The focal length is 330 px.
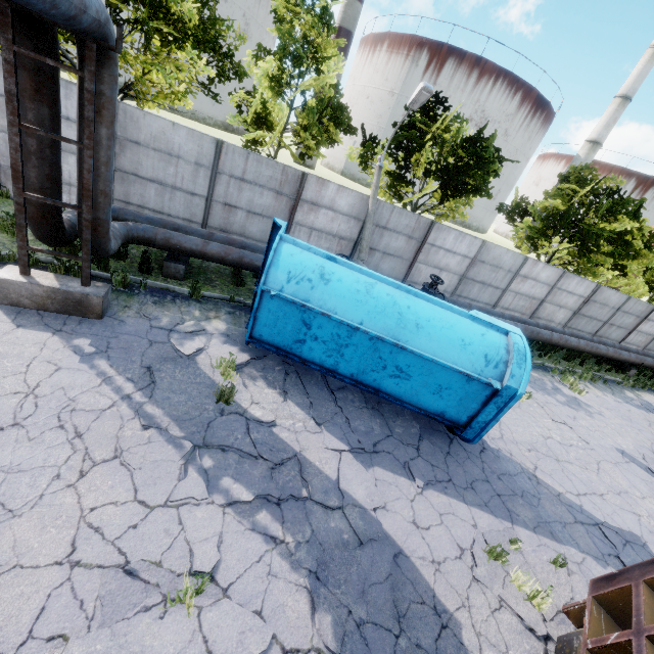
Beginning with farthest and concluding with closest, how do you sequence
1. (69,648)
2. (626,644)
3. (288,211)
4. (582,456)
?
1. (288,211)
2. (582,456)
3. (626,644)
4. (69,648)

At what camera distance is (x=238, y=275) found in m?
10.9

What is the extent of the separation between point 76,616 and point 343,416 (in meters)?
4.83

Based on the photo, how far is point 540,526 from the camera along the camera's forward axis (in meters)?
6.45

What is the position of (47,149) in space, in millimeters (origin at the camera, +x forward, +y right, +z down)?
(5848, -4998, -3171)

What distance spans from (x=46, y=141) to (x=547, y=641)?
11261mm

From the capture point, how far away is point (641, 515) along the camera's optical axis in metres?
7.94

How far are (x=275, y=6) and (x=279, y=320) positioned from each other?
15.1 meters

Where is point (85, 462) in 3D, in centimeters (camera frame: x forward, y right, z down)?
(447, -330, 185)

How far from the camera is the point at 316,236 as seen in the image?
12.9 metres

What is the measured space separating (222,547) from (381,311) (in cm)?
463

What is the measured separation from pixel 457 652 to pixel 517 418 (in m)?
7.11

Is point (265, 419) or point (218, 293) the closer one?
point (265, 419)

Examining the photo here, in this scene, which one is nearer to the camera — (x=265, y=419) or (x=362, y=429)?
(x=265, y=419)

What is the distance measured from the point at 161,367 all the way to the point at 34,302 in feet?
9.44

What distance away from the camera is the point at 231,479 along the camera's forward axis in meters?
4.98

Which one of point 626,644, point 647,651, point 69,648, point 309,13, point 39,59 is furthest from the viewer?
point 309,13

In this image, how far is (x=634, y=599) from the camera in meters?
3.88

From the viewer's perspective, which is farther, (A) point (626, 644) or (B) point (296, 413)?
(B) point (296, 413)

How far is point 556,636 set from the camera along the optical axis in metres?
4.74

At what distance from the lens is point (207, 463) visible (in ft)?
16.7

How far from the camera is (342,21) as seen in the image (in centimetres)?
5553

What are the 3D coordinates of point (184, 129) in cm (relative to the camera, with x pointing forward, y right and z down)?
(997, -435, -603)
